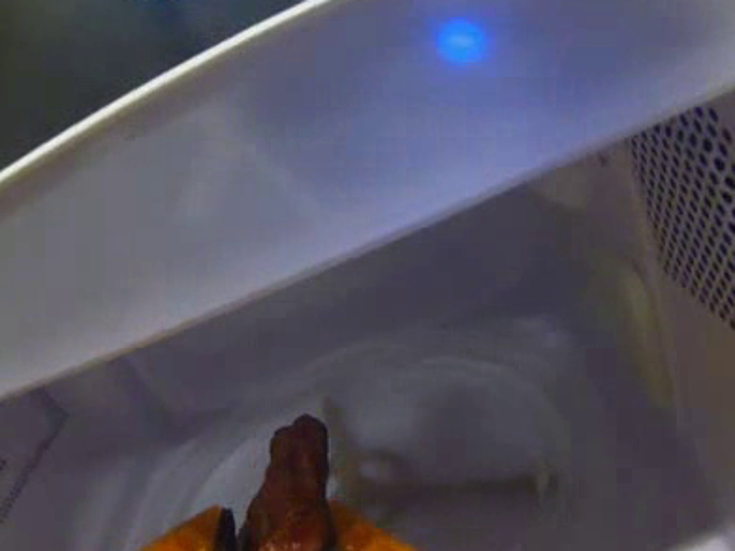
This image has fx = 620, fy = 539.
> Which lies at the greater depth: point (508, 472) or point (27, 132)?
point (27, 132)
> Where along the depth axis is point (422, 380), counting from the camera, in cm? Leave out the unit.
30.5
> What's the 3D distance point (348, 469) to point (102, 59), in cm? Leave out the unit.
40.5
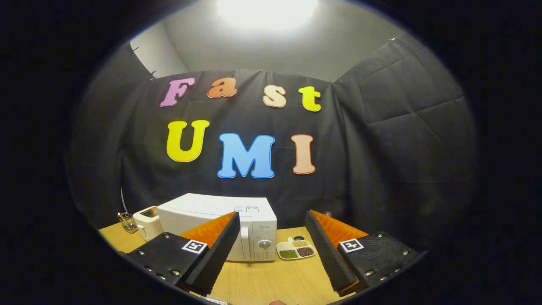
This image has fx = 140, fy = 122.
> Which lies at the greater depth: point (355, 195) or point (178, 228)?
point (355, 195)
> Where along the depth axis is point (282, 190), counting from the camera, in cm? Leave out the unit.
83.0
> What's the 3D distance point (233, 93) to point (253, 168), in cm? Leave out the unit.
63.3
